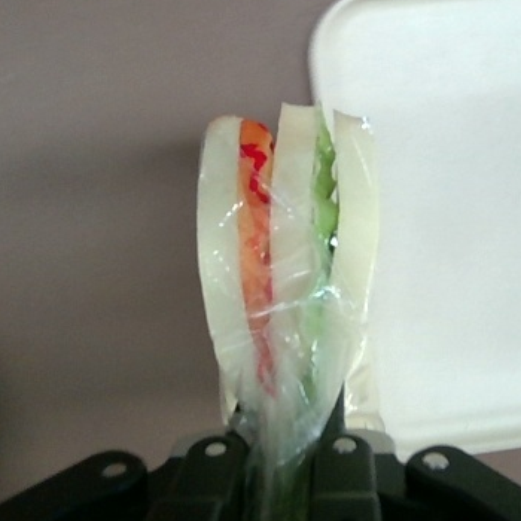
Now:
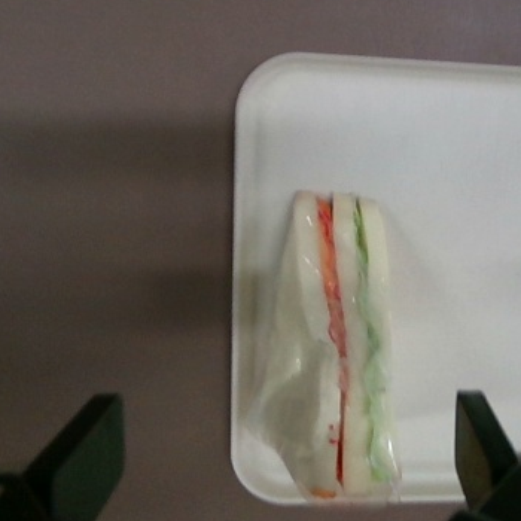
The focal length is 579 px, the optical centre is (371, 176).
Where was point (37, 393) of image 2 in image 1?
[158, 373]
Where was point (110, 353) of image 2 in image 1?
hidden
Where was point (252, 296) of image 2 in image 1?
hidden
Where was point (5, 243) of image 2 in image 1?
[103, 229]
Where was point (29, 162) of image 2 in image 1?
[114, 144]
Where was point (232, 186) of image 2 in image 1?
hidden
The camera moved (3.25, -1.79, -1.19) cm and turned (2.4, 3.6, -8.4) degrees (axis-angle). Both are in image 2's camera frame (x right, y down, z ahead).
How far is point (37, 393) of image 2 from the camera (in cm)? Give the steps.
Match in image 1: (158, 373)
Lens distortion: small
Without the rotation = (158, 373) rotated by (-2.4, -3.6, 8.4) degrees = (83, 369)
Parallax in x = 83 - 37 = 46 px
Pixels from centre = 83 - 371 = -288 px
Depth = (focal length × move right - pixels from centre × move ahead) / parallax = (579 × 3.25 - (-288) × (-1.19)) / 46 = (1881.75 - 342.72) / 46 = 1539.03 / 46 = 33.5 cm
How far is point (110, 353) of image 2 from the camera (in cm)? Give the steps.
Match in image 1: hidden, so can't triangulate
Depth ≈ 32.9 cm
